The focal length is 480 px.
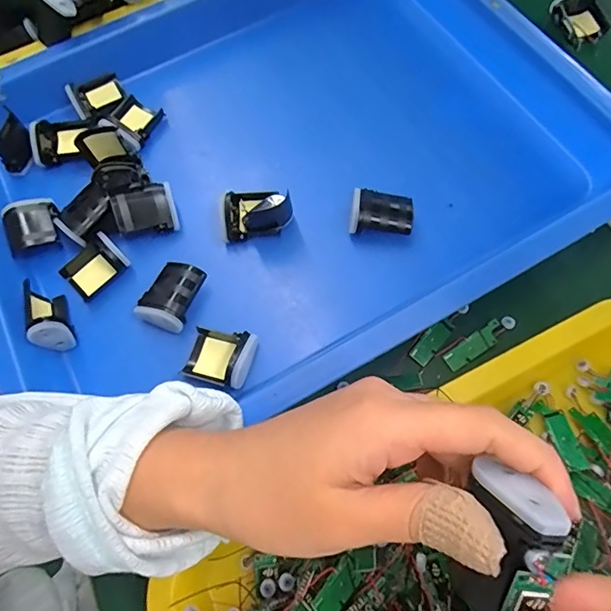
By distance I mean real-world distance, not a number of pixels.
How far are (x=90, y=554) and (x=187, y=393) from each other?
71 mm

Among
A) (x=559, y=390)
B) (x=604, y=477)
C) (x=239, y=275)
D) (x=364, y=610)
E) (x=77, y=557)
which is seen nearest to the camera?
(x=77, y=557)

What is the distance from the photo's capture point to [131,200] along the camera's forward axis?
33.2cm

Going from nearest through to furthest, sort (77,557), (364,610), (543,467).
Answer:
(543,467) < (77,557) < (364,610)

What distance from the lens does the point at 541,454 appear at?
0.16 m

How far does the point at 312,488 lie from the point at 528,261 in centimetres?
20.1

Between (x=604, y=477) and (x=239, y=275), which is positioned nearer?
(x=604, y=477)

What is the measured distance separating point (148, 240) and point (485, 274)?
0.757 ft

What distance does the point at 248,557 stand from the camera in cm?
27.5

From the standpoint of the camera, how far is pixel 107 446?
198 mm

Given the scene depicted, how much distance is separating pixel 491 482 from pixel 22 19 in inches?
18.59

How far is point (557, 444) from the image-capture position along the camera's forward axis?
0.28m

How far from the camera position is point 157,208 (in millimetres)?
337

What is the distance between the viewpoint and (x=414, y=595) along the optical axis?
9.92 inches

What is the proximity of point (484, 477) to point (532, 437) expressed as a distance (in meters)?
0.02

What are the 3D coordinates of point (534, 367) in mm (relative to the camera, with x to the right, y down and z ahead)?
(133, 36, 284)

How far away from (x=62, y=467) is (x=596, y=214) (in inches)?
12.45

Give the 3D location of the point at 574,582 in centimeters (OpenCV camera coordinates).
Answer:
(8.2, 8.4, 15.3)

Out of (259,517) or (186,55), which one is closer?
(259,517)

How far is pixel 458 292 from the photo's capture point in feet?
0.93

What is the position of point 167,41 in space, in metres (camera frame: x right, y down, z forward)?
(-0.117, -0.224, 0.397)

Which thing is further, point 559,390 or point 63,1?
point 63,1

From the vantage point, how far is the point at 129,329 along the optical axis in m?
0.33
